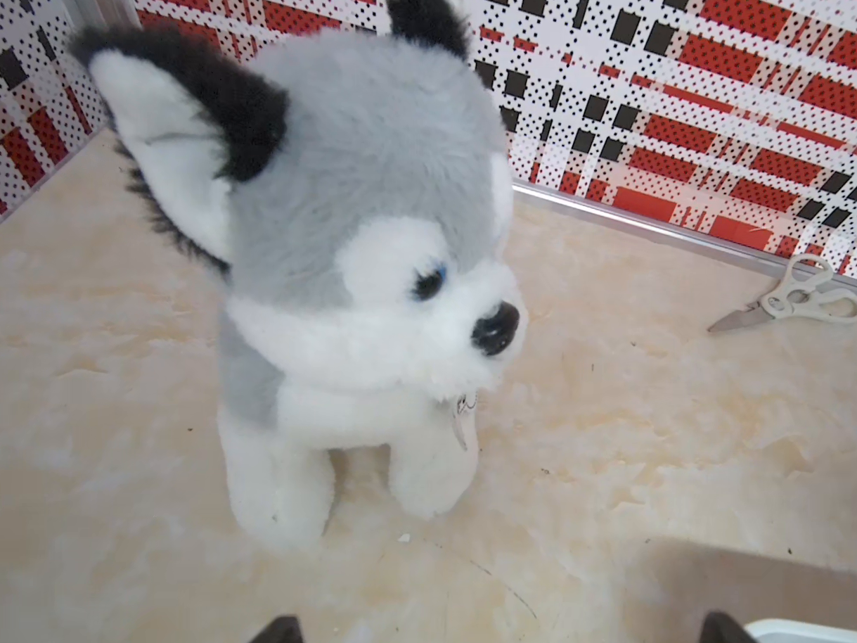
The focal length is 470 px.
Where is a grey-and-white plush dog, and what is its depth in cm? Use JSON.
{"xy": [356, 247], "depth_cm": 12.8}
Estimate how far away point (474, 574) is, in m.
0.276
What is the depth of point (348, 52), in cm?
13.1
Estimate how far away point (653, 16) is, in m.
0.389
